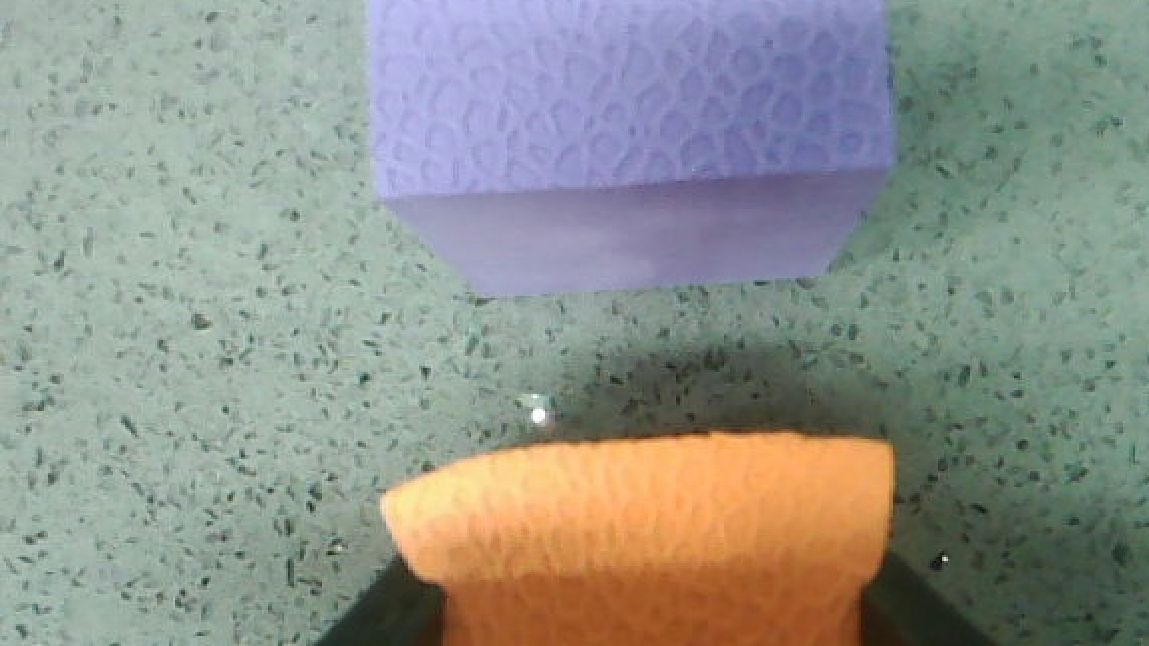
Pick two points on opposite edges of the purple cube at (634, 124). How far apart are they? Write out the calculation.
Real span ≈ 6.0 cm
Edge pixels: (373, 124), (892, 124)
Span in the image = 892 − 373 = 519 px
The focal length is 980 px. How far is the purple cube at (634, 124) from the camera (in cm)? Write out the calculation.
Distance from the camera = focal length × real span / span in the image = 980 × 6.0 / 519 = 11.3 cm
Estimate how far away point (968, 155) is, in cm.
17.0
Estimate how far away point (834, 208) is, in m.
0.128
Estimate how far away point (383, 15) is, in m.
0.117
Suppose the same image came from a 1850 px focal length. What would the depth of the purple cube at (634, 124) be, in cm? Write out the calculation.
Distance from the camera = focal length × real span / span in the image = 1850 × 6.0 / 519 = 21.4 cm
